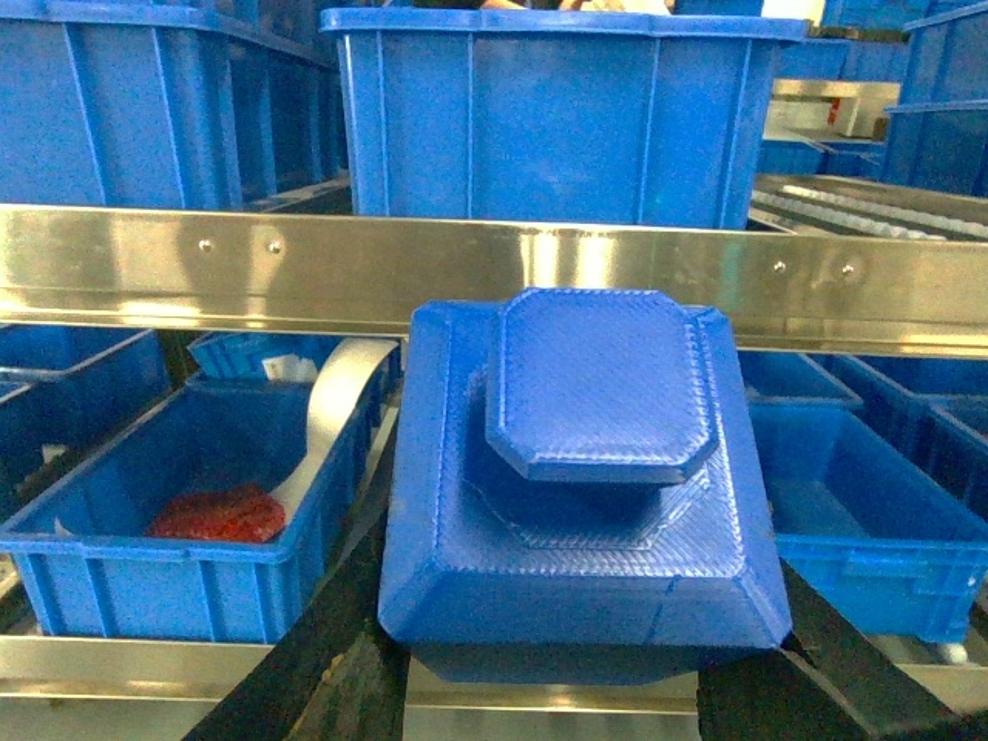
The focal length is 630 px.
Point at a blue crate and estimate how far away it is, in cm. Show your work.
Location: (496, 84)
Endpoints: (346, 110), (763, 123)
Size in pixels = √((763 - 346)² + (123 - 110)²) = 417 px
Physical size ≈ 31.2 cm
Depth = focal length × physical size / size in pixels = 630 × 31.2 / 417 = 47.1 cm
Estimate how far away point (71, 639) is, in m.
0.76
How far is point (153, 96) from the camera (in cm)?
46.0
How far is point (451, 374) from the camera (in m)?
0.07
